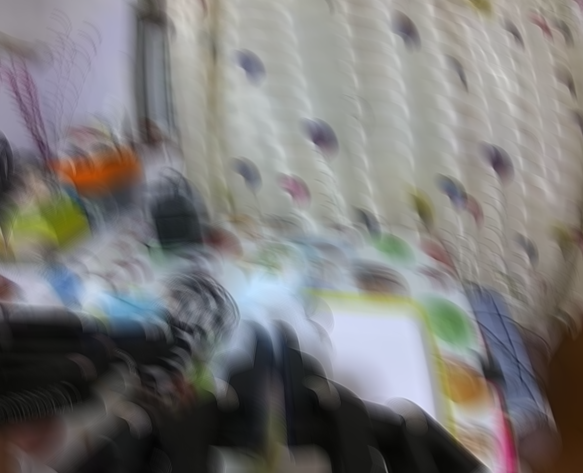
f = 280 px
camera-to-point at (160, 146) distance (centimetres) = 77.6
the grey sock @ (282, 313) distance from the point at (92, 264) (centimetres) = 53.0
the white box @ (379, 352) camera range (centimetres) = 30.3
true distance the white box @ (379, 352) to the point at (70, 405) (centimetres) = 31.3
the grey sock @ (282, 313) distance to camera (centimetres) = 13.0
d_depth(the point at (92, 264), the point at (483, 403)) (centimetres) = 25.7
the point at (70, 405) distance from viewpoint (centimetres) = 6.3
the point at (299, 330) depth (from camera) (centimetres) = 12.5
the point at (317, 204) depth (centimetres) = 69.7
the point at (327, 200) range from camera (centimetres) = 69.9
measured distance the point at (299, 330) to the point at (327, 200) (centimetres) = 59.5
